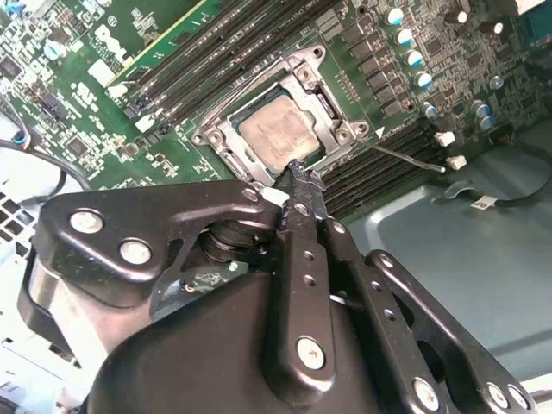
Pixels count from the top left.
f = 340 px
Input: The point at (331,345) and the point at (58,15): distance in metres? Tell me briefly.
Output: Straight line: 0.230 m.
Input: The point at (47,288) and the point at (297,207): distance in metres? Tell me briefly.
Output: Straight line: 0.078 m.
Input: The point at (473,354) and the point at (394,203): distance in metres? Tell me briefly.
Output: Straight line: 0.175 m.
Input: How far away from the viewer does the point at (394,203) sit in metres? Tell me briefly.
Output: About 0.253 m.
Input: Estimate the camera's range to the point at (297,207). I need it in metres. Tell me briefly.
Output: It's roughly 0.122 m from the lens.
